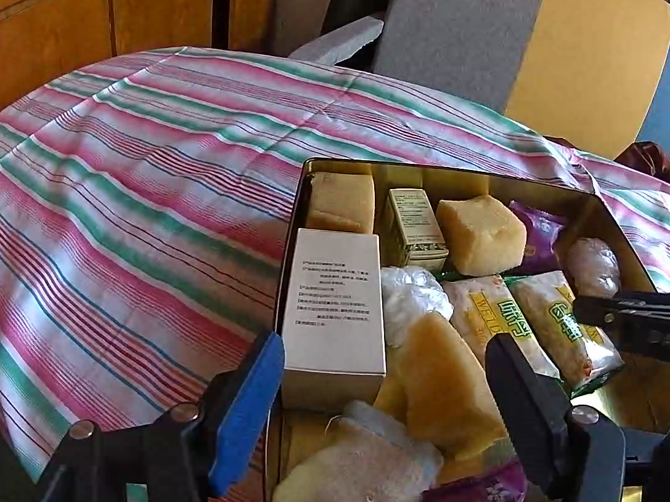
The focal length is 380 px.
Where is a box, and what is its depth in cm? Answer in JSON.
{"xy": [332, 321], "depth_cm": 18.0}
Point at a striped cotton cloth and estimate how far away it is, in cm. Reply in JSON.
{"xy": [113, 218], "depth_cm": 26.5}
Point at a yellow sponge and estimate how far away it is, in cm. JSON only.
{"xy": [483, 234], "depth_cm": 26.0}
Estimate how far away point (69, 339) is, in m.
0.182
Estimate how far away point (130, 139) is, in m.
0.347
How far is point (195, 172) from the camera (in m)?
0.324
